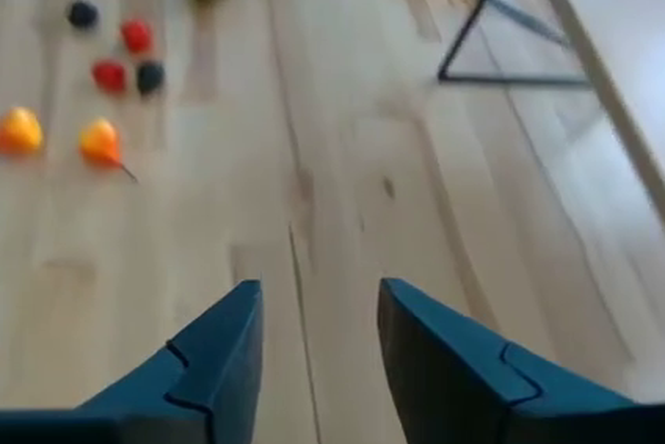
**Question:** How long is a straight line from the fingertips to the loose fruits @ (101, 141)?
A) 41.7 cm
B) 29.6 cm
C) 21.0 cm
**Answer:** B) 29.6 cm

